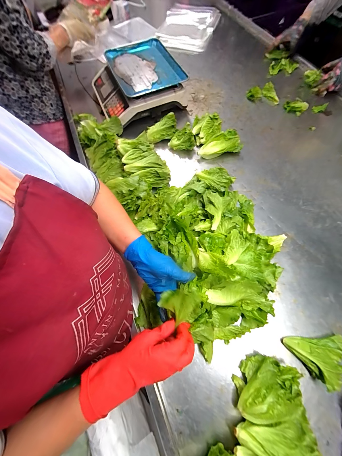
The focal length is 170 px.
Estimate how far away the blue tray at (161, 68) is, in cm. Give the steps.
Opposite edges: (105, 52), (187, 79)
Physical size ~ 34.5 cm
Apparent size = sqrt((187 - 105)**2 + (79 - 52)**2) = 86 px
Distance from the camera = focal length * physical size / apparent size = 170 * 34.5 / 86 = 68.2 cm
